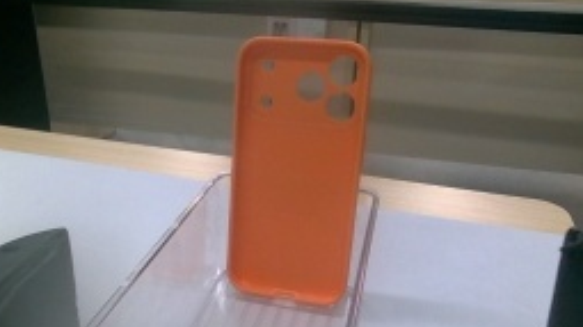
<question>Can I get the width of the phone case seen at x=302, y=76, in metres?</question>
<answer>0.075 m</answer>
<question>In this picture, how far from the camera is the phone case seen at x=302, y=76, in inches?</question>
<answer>10.9 in</answer>
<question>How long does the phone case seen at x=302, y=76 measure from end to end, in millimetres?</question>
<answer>153 mm</answer>
